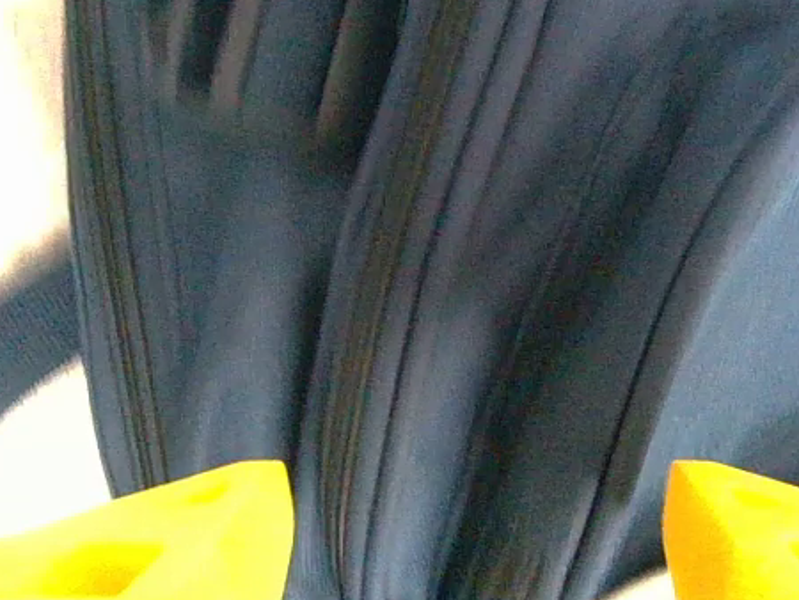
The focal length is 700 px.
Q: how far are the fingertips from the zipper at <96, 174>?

3.9in

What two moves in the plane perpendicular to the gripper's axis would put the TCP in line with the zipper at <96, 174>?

left: 3.0in; up: 0.8in

